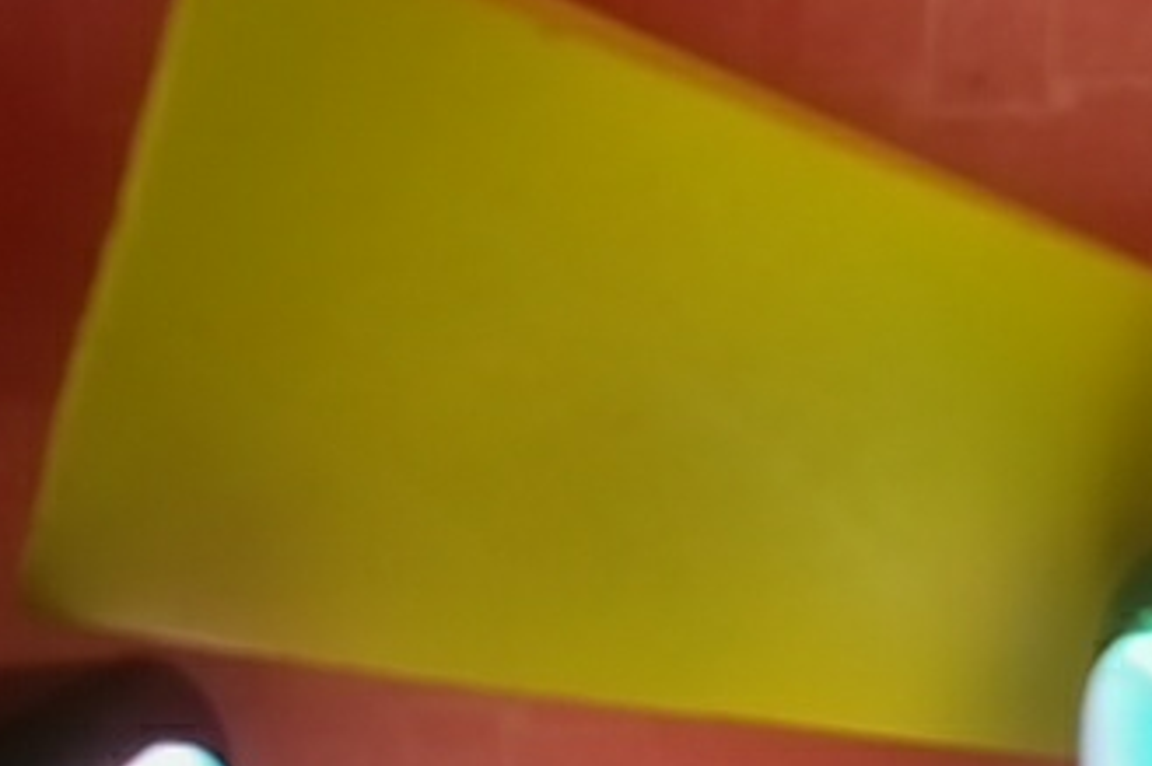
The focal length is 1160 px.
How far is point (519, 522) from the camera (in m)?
0.071
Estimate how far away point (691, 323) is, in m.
0.068
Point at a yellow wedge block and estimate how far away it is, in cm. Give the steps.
Pixel: (523, 358)
Opposite edges: (610, 702), (784, 107)
Size in the image = √((784 - 610)² + (702 - 107)²) = 620 px
True size ≈ 3.9 cm
Distance from the camera = focal length × true size / size in the image = 1160 × 3.9 / 620 = 7.3 cm
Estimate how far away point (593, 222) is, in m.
0.066
